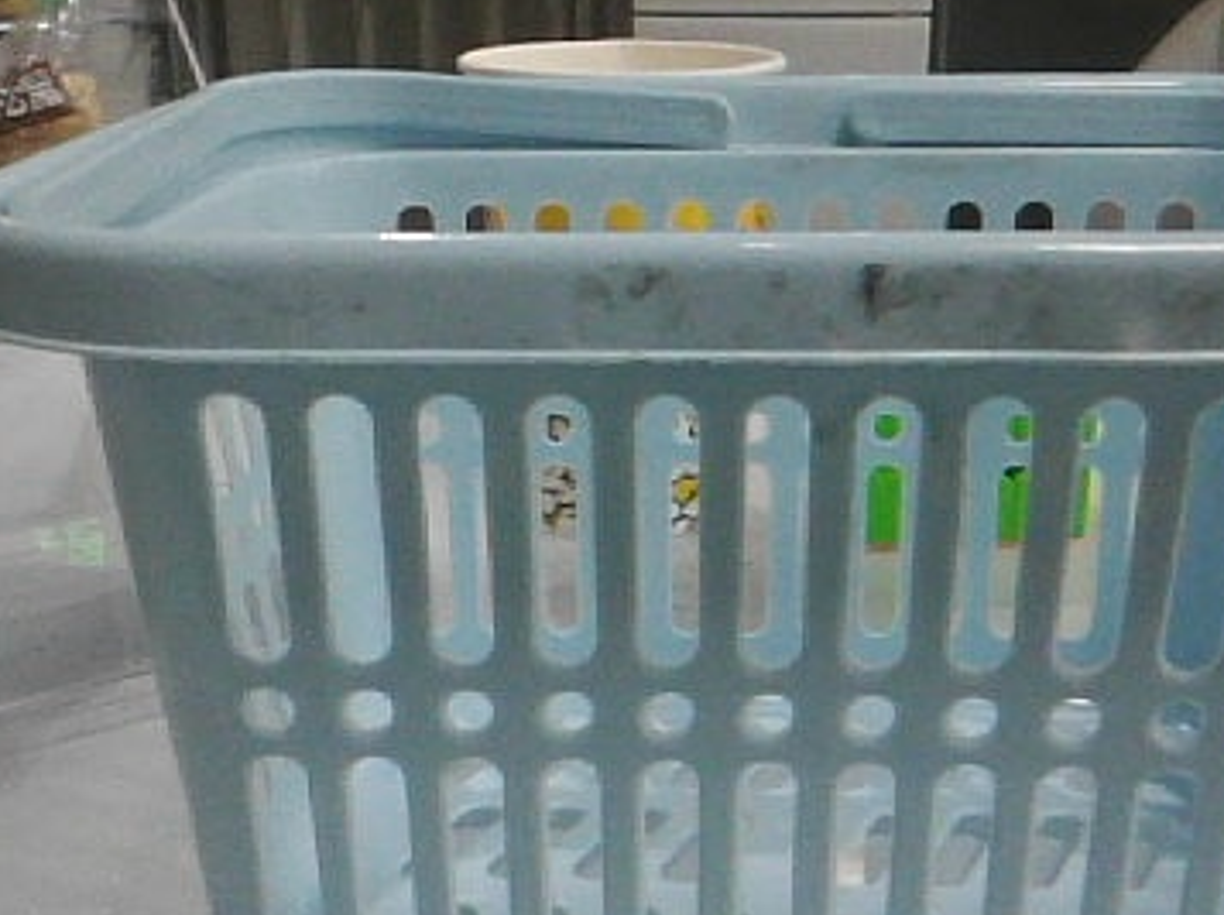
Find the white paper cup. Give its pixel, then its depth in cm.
(642, 56), 67.8 cm
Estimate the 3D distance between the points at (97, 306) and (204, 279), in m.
0.019
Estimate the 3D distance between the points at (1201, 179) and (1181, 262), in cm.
22.3
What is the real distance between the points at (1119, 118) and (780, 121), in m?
0.092
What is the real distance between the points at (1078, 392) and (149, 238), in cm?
15.3
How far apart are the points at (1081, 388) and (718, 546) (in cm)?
6.8
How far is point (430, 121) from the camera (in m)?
0.468
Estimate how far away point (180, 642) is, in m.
0.322
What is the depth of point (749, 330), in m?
0.264
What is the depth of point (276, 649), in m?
0.316
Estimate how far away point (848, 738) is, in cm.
31.9
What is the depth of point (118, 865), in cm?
44.0
